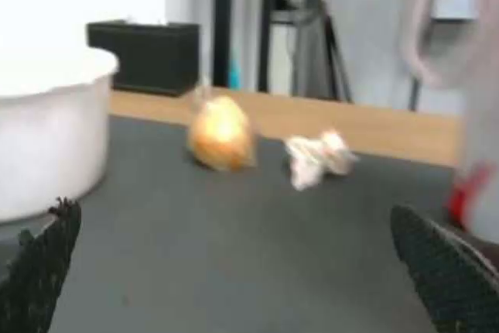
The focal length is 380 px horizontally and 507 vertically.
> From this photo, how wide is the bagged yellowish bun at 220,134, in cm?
7.4
